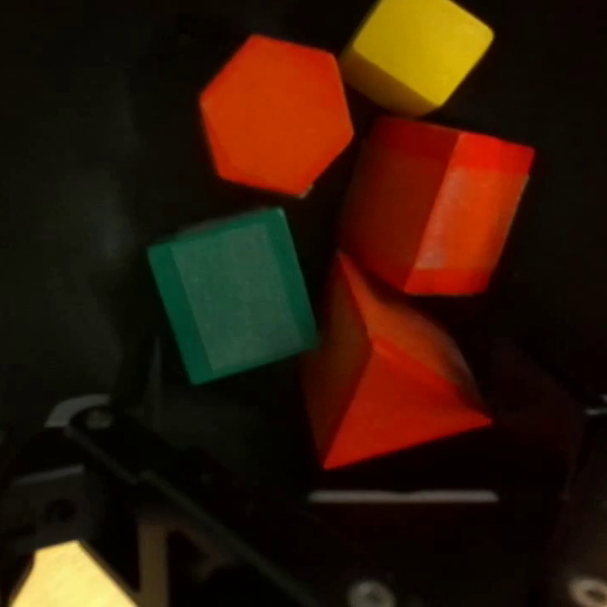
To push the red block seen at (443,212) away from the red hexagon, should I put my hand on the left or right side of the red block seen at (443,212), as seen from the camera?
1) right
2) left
2

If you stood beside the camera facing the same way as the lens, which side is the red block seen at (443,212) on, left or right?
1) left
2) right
2

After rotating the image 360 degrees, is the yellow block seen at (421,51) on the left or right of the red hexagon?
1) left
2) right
2

